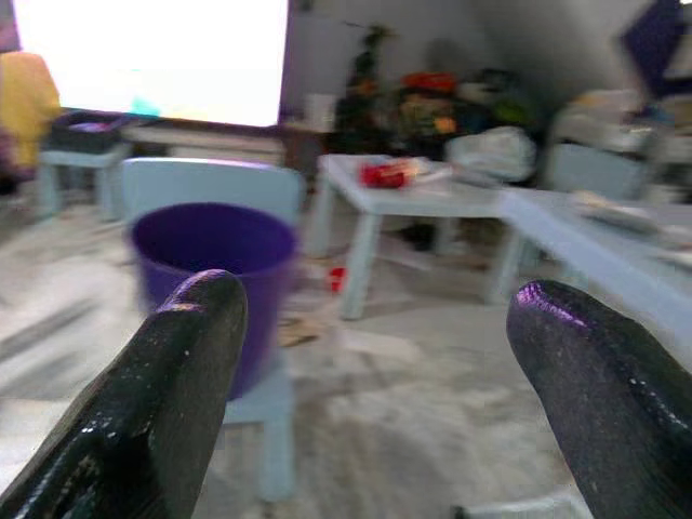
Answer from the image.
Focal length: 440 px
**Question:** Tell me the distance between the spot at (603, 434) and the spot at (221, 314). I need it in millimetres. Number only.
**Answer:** 67

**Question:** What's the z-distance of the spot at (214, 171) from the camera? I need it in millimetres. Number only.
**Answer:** 900

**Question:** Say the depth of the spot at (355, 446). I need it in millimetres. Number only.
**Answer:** 1070

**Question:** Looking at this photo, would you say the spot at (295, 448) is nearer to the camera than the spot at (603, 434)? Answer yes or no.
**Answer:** no

